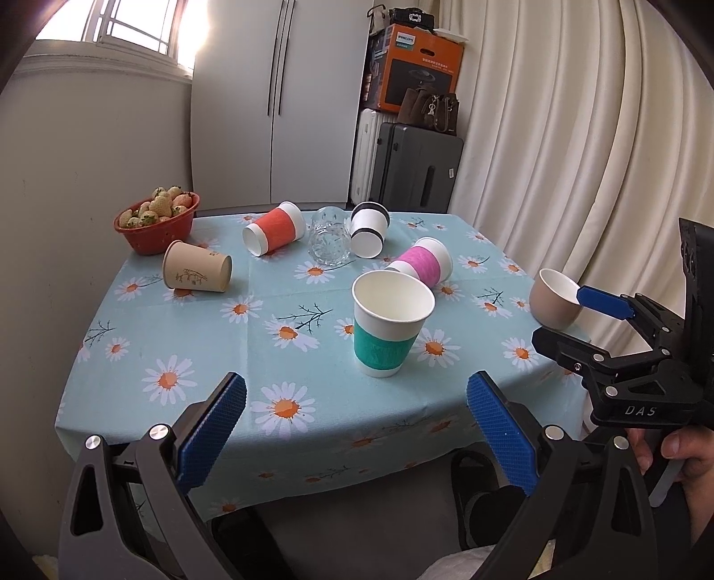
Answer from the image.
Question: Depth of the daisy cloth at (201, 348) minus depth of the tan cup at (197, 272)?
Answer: -1.6 inches

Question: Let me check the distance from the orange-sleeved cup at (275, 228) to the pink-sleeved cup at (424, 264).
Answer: 9.5 inches

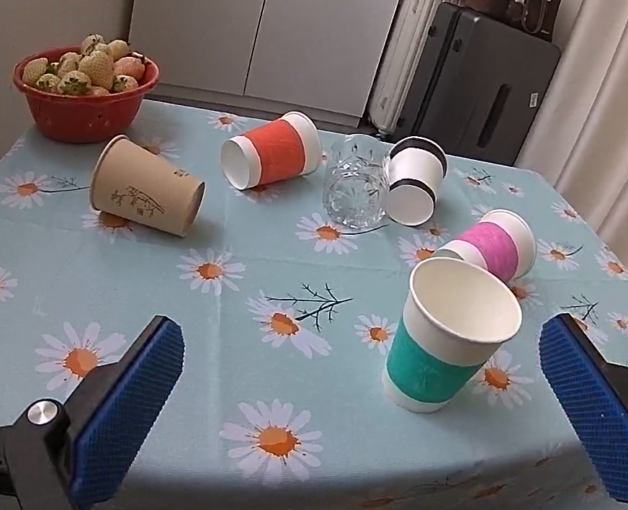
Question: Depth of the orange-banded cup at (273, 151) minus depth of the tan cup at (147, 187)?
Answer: 4.0 inches

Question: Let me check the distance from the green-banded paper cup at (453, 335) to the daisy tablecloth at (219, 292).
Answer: 7.4 inches

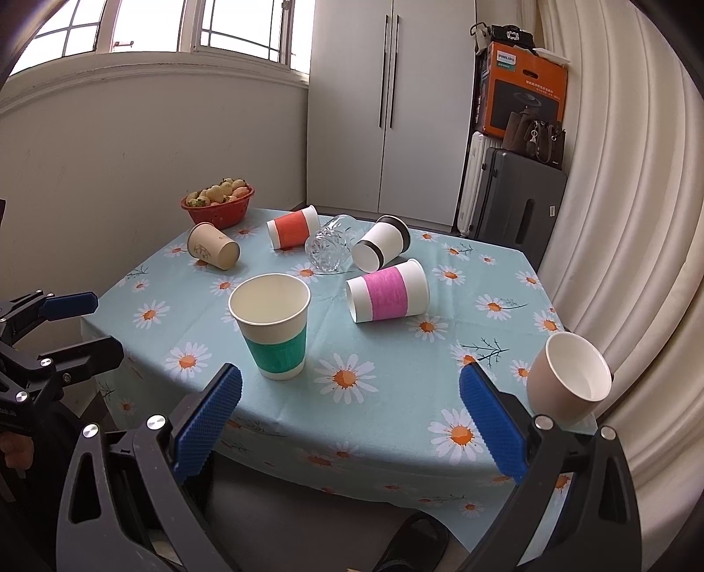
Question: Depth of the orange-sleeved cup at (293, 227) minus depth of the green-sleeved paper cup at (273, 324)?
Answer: 10.3 inches

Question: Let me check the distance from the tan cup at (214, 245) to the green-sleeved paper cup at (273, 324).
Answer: 10.9 inches

